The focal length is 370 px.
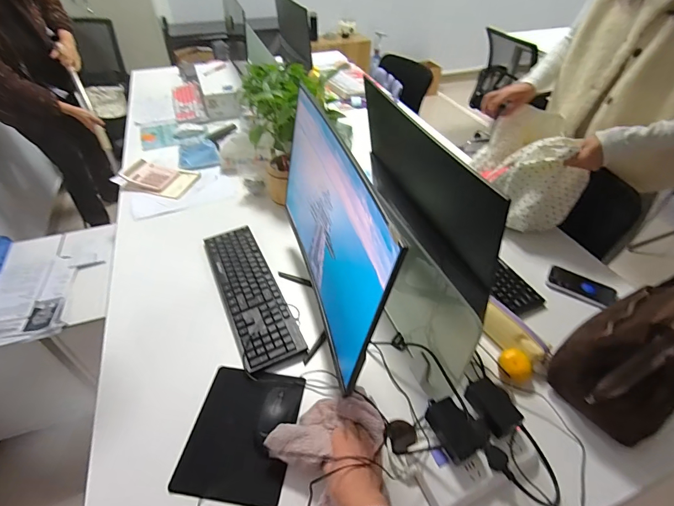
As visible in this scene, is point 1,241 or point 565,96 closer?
point 565,96

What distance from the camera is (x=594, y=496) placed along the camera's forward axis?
560mm

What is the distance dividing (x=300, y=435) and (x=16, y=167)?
2163 millimetres

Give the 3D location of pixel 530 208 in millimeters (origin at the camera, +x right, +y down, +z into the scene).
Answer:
(495, -114, 938)

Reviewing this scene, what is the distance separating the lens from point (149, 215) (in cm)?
105.3

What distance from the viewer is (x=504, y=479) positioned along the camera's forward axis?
0.56 m

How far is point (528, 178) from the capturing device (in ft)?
3.16

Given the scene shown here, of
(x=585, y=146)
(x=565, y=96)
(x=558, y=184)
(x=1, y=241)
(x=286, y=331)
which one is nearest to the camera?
(x=286, y=331)

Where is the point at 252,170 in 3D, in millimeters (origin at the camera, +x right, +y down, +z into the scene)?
(-251, -245, 1092)

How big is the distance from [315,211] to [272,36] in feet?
5.51

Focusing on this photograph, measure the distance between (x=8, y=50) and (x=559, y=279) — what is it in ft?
6.37

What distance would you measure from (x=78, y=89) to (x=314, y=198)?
4.473 ft

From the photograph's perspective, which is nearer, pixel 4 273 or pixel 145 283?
pixel 145 283

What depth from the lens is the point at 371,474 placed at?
19.94 inches

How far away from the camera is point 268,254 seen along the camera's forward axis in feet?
3.12

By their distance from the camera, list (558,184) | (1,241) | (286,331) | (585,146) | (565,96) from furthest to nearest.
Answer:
1. (1,241)
2. (565,96)
3. (558,184)
4. (585,146)
5. (286,331)

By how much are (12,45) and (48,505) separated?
161.5 centimetres

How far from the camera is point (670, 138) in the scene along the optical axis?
0.82m

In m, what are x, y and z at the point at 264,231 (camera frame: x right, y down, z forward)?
(-0.202, -0.061, 1.020)

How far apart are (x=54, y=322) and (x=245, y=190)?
24.65 inches

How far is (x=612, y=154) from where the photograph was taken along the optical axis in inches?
33.79

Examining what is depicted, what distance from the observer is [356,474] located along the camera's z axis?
0.49 metres

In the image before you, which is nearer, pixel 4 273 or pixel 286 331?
pixel 286 331
